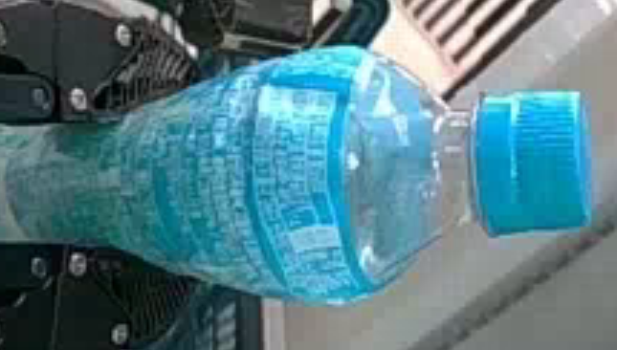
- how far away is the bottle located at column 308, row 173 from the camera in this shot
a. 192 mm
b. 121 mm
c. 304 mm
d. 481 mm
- b
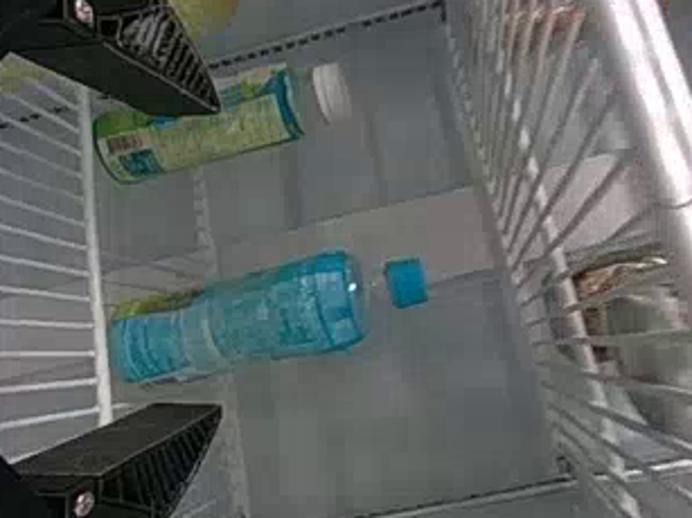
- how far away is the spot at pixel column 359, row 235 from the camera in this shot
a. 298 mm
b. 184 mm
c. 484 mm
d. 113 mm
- c
